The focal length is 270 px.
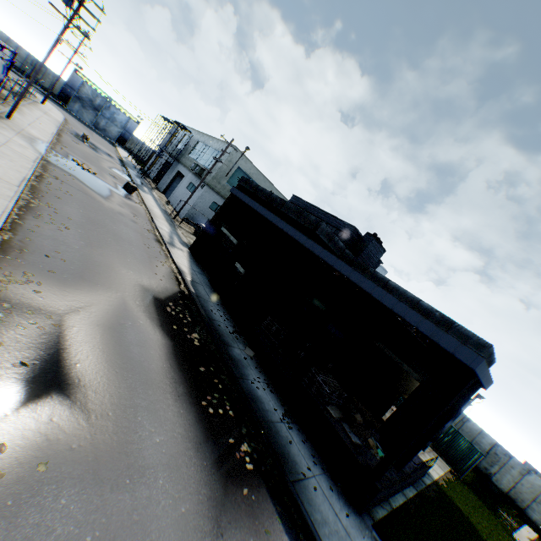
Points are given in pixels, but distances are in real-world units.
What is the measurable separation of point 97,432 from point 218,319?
8.50 m

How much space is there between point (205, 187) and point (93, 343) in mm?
25221

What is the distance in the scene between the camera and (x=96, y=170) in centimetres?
2375

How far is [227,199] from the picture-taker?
20.8 meters

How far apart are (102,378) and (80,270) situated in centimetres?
485

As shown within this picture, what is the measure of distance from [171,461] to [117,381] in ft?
7.53

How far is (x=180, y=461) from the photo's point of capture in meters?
6.04

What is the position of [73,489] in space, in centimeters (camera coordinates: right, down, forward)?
(-317, 352, 436)

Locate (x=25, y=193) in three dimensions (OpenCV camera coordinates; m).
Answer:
(-10.31, -3.22, 11.40)

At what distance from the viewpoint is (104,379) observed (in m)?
6.45

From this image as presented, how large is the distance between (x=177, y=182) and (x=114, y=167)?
25.7 feet

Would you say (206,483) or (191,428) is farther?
(191,428)

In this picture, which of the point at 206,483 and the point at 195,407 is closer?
the point at 206,483

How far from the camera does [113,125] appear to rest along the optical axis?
50625mm

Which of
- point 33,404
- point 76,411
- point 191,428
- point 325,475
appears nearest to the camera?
point 33,404

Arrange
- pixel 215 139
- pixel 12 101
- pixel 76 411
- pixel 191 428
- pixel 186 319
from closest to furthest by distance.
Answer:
1. pixel 76 411
2. pixel 191 428
3. pixel 186 319
4. pixel 12 101
5. pixel 215 139

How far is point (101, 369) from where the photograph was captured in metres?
6.65

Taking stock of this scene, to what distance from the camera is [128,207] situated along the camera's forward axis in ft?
68.0

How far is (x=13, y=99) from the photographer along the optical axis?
23.6 m

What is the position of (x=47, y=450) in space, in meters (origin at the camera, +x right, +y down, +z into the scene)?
(-3.74, 3.03, 4.55)

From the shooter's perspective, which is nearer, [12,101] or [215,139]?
[12,101]

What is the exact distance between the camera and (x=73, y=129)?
110 ft

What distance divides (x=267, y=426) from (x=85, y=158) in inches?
1089
